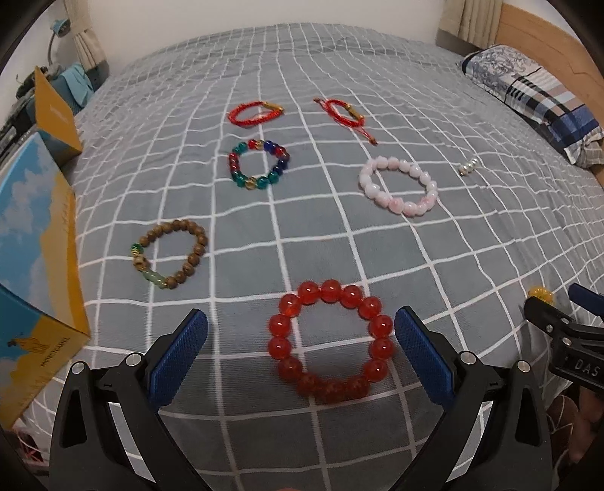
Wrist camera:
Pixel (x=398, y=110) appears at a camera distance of 10.9 inches.
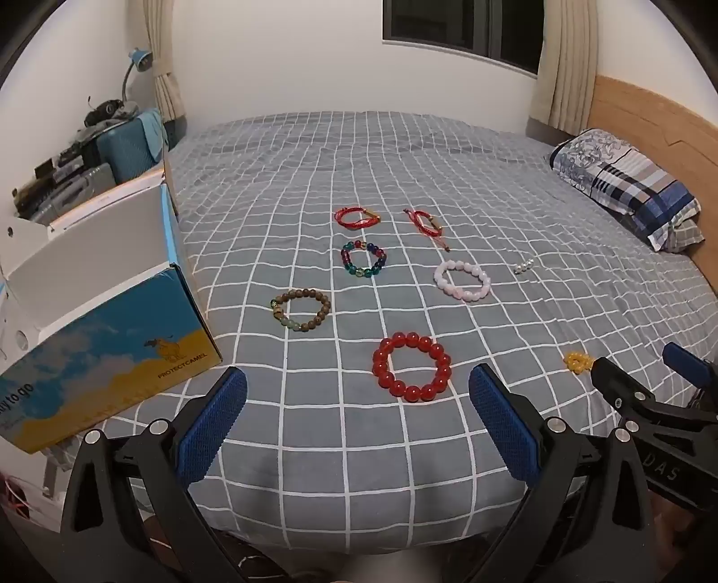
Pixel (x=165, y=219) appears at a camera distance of 8.1 inches.
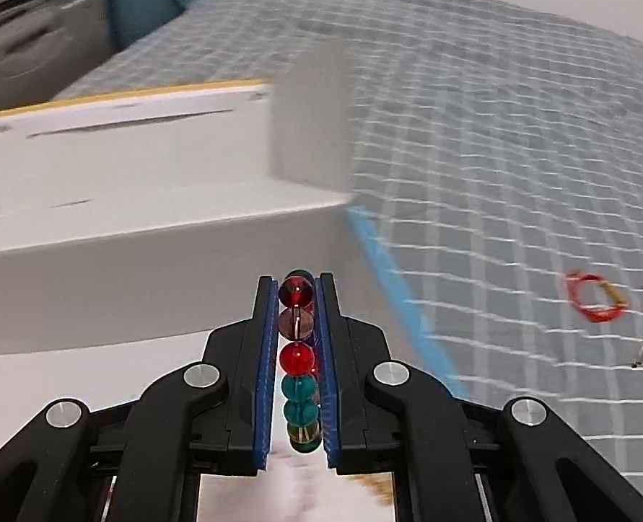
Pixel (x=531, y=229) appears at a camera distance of 19.1 inches.
